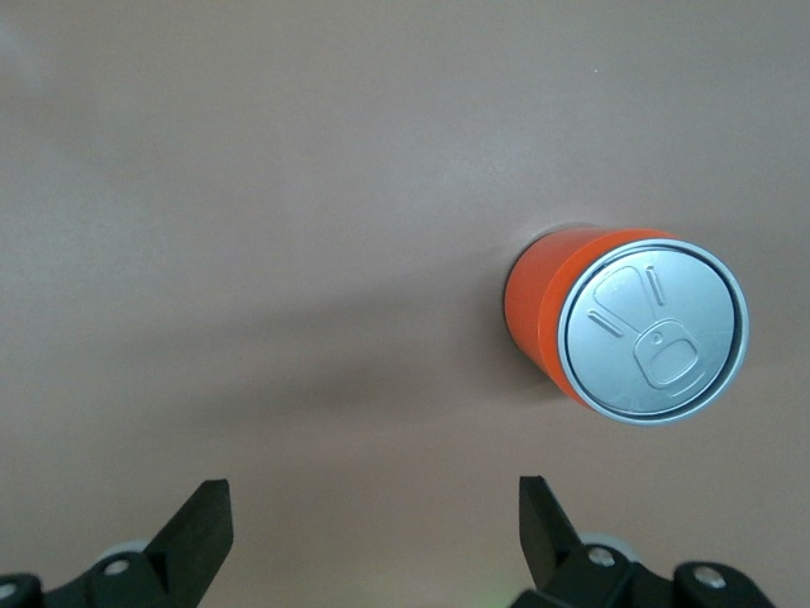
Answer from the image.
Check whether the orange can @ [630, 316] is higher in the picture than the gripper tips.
Yes.
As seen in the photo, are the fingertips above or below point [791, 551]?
In the photo, the fingertips are above point [791, 551].
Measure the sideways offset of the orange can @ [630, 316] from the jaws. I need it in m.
0.204 m to the right, more or less.
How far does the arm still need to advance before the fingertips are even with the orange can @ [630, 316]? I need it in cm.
Approx. 25.6 cm.
